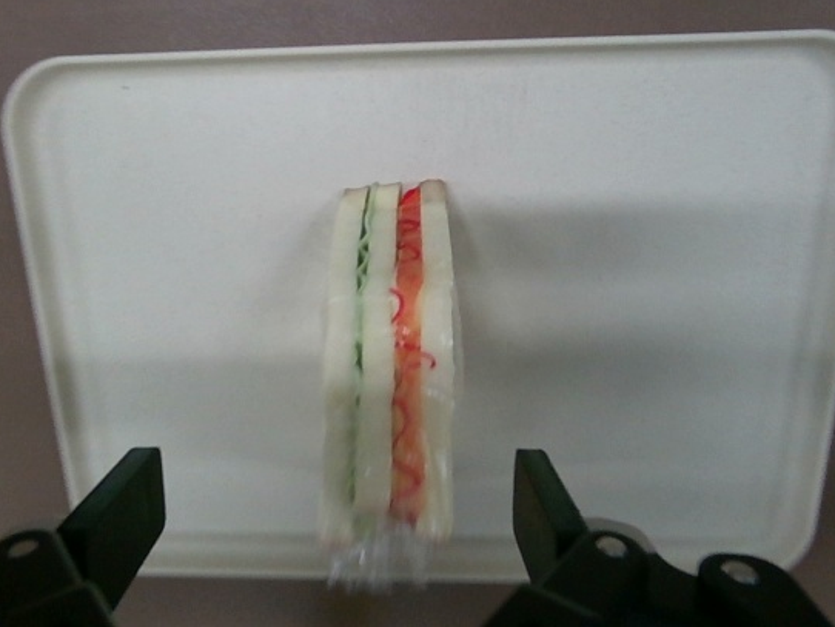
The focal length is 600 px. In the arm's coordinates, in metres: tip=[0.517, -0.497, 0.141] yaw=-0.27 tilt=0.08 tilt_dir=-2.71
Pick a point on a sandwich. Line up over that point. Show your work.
Sandwich: pixel (392, 350)
Where the gripper would land: (359, 392)
Error right in the image ≈ 0.011 m
Error up in the image ≈ 0.012 m
Image right, in the arm's axes = (cos(yaw), sin(yaw)) = (cos(-0.27), sin(-0.27)) = (0.964, -0.267)
Image up, in the arm's axes = (-sin(yaw), cos(yaw)) = (0.267, 0.964)
Move = error right × image right + error up × image up = 0.011 × (0.964, -0.267) + 0.012 × (0.267, 0.964) = (0.014, 0.009) m
Goal = tip + move = (0.517, -0.497) + (0.014, 0.009) = (0.531, -0.488) m
Distance to move = √(0.014² + 0.009²) = 0.017 m
Lined up before the move (within 0.02 m)? 0.017 < 0.02, so yes
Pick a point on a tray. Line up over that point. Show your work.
Tray: pixel (168, 273)
Where the gripper would land: (359, 392)
Error right in the image ≈ -0.101 m
Error up in the image ≈ 0.021 m
Image right, in the arm's axes = (cos(yaw), sin(yaw)) = (cos(-0.27), sin(-0.27)) = (0.964, -0.267)
Image up, in the arm's axes = (-sin(yaw), cos(yaw)) = (0.267, 0.964)
Move = error right × image right + error up × image up = -0.101 × (0.964, -0.267) + 0.021 × (0.267, 0.964) = (-0.092, 0.047) m
Goal = tip + move = (0.517, -0.497) + (-0.092, 0.047) = (0.425, -0.450) m
Distance to move = √((-0.092)² + 0.047²) = 0.103 m
Lined up before the move (within 0.02 m)? 0.103 ≥ 0.02, so no
